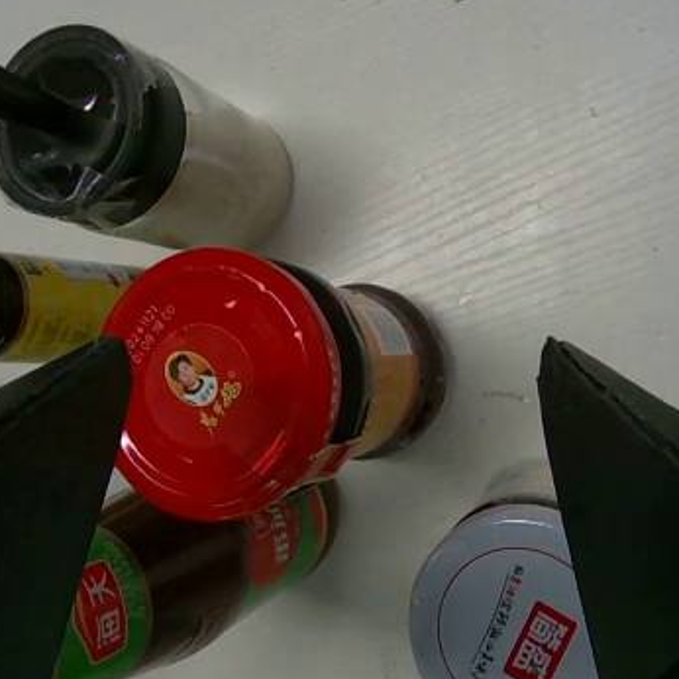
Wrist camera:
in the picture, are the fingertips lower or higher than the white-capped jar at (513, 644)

higher

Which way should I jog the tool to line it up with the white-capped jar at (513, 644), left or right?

right

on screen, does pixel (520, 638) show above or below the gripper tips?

below

